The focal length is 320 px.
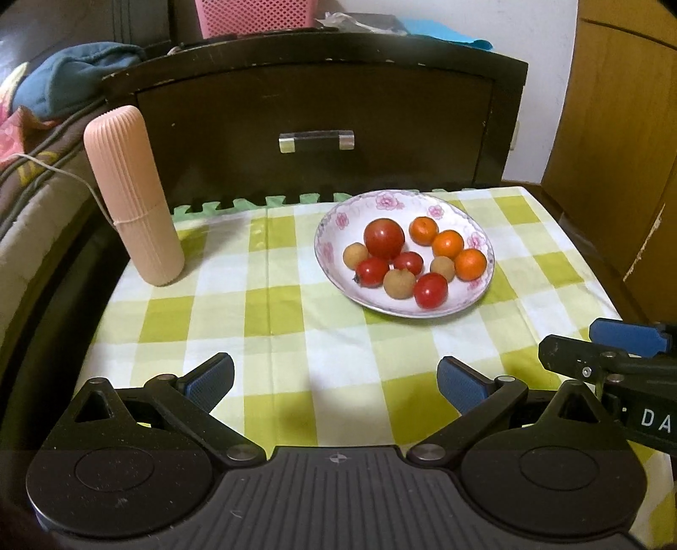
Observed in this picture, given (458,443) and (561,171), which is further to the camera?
(561,171)

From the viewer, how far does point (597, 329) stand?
0.146 m

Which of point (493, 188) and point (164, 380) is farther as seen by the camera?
point (493, 188)

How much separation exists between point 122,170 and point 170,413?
0.766 ft

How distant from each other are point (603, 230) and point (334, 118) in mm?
760

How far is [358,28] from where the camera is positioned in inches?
13.24

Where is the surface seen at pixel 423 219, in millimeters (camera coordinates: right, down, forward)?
(94, -74, 336)

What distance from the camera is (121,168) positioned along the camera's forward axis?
20.7cm

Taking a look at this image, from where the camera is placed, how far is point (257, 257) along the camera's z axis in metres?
0.344

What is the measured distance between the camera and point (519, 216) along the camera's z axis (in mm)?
388

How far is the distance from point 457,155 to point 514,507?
43.8 cm

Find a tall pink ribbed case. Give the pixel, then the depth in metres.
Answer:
[133,196], 0.230 metres

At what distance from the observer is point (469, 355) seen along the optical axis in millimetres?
263

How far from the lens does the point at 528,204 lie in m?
0.400

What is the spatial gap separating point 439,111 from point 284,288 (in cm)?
29.2

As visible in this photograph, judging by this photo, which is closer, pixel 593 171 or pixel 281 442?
pixel 281 442

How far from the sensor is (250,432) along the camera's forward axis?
0.219 meters

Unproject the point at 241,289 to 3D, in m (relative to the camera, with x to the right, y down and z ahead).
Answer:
(-0.099, 0.003, 0.314)
